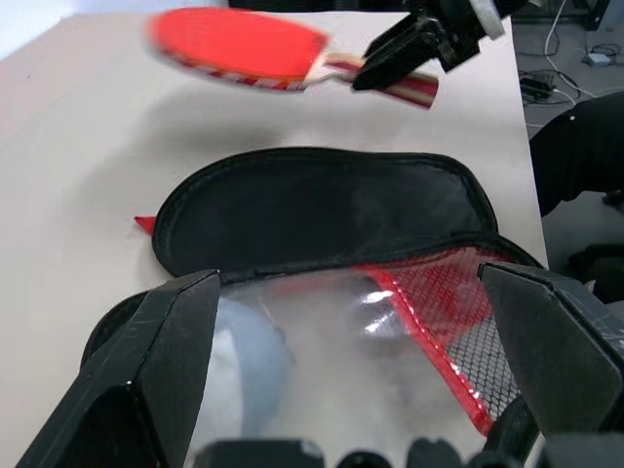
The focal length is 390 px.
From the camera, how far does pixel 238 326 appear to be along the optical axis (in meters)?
0.160

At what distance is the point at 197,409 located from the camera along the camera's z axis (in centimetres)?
8.4

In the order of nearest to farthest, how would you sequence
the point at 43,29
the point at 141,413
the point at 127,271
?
the point at 141,413
the point at 127,271
the point at 43,29

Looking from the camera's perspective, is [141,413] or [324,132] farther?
[324,132]

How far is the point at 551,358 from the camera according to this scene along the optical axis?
0.243ft

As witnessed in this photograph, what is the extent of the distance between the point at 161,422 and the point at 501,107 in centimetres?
42.2

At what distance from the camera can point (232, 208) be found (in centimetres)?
30.1

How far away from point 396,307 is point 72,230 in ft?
0.845

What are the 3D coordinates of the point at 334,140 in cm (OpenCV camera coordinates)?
(2.3, -9.3, 36.8)

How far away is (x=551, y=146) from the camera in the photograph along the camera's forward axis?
78.4 centimetres

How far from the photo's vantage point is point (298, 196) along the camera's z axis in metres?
0.307

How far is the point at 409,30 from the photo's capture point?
0.264 meters

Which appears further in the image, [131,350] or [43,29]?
[43,29]

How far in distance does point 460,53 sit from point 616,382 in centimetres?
26.4

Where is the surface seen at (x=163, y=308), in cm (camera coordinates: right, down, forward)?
(-2.8, 1.3, 7.3)

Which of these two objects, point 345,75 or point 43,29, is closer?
point 345,75

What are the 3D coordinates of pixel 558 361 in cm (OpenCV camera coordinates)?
(4.7, 2.3, 7.2)

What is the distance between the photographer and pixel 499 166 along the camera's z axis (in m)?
0.332

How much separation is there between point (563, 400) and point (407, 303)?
0.477ft

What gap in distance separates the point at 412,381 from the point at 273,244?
0.131 meters

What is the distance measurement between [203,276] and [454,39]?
25.1 cm

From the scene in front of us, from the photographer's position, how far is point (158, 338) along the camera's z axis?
0.216 feet

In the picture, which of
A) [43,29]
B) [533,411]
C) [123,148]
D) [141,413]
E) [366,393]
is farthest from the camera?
[43,29]
